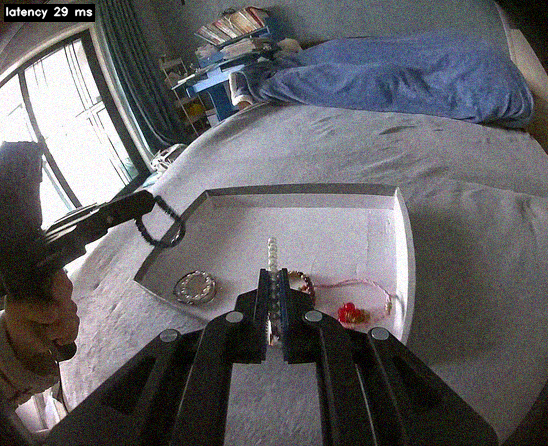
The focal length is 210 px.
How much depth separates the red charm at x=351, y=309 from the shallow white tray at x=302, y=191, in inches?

4.6

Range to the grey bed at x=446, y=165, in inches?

10.8

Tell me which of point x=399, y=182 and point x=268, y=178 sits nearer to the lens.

point x=399, y=182

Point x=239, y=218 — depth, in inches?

12.3

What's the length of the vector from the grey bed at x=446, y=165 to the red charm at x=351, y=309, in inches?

13.0

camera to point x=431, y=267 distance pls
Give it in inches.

6.5

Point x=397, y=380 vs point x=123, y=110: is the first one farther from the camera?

no

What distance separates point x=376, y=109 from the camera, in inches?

24.9

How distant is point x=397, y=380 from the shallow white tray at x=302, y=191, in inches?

9.7

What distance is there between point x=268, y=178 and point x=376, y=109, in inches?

22.9

